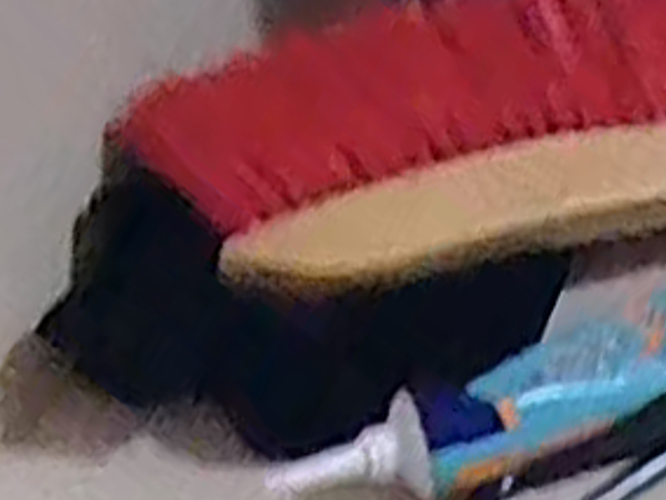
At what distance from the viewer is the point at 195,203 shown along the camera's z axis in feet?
1.700

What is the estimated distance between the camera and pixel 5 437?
1.679ft

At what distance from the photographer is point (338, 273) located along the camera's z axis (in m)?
0.510

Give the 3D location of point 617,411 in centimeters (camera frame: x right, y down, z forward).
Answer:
(8.2, 4.7, 44.8)

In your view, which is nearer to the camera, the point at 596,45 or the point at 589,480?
the point at 589,480

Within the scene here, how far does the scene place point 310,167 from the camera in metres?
0.520

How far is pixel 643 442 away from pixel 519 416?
0.043m

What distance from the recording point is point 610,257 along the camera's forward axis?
21.06 inches

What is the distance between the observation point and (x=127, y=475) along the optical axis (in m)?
0.495

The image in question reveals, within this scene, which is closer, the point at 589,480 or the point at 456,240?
the point at 589,480

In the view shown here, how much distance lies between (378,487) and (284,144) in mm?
129

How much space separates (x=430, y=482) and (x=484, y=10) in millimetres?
186

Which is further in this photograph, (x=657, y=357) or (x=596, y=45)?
(x=596, y=45)

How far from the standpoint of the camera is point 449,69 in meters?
0.538

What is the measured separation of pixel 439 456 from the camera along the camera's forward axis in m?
0.438

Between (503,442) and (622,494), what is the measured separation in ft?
0.131

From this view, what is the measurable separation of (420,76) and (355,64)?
2.3 cm

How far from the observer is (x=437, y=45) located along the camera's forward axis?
54.2 cm

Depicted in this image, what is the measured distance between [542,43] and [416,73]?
47mm

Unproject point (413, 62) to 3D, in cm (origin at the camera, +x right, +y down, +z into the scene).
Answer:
(2.8, -6.5, 54.0)

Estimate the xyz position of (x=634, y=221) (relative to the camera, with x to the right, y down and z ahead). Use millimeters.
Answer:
(103, -10, 529)
